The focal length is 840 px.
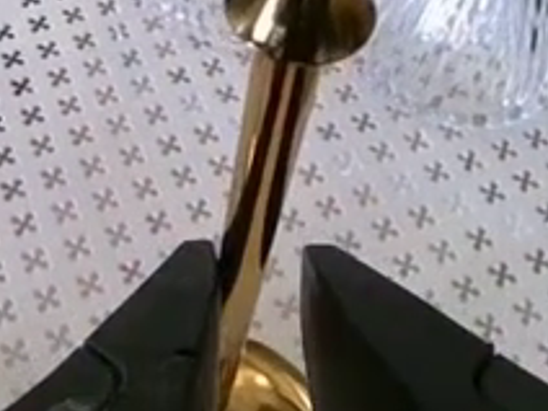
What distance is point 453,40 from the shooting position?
23.8cm

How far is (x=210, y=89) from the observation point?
245 millimetres

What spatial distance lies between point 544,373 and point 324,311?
0.448 ft

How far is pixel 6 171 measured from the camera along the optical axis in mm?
221

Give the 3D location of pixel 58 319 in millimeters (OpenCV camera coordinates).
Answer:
(-53, 28, 202)

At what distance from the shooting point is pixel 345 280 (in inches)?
3.70

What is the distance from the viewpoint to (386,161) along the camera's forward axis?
24.0 cm

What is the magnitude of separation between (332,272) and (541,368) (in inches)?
5.28

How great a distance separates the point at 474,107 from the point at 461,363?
18.4 centimetres

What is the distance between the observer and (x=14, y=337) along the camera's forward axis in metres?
0.20

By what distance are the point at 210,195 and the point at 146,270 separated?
0.03 metres

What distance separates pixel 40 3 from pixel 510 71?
143 mm

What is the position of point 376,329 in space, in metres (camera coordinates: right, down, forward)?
(0.009, 0.012, 0.082)

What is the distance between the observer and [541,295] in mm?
224

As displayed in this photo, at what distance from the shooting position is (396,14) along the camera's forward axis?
238 millimetres

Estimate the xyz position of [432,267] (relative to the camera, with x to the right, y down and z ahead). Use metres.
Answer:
(0.040, 0.016, 0.224)

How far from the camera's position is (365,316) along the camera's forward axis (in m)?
0.09

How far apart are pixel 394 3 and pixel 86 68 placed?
91mm
